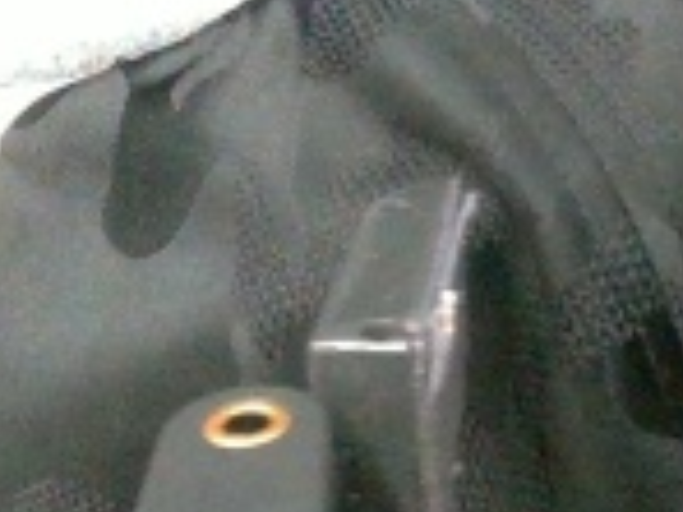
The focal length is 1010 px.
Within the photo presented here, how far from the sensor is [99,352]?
0.140m

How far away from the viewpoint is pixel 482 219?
11.5 centimetres

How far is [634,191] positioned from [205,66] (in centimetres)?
6.2

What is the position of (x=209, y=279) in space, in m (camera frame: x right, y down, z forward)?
(-0.016, 0.003, 0.133)

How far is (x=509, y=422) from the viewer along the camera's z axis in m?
0.116

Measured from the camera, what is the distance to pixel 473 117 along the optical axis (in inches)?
4.68

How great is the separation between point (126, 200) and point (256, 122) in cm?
2.3

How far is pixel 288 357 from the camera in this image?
124 mm

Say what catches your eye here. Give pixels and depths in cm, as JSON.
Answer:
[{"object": "cap fabric", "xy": [505, 200], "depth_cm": 11.5}]

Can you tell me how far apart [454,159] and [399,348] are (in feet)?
0.169

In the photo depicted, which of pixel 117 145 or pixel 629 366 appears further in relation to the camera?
pixel 117 145

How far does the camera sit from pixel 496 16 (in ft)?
0.405

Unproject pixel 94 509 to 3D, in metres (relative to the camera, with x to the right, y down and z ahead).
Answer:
(-0.031, 0.033, 0.138)

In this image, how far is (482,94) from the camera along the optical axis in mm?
120

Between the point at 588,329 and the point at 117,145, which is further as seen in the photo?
the point at 117,145

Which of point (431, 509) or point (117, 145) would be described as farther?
point (117, 145)

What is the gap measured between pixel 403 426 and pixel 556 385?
0.042 meters

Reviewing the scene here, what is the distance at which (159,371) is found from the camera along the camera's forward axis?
5.30 inches
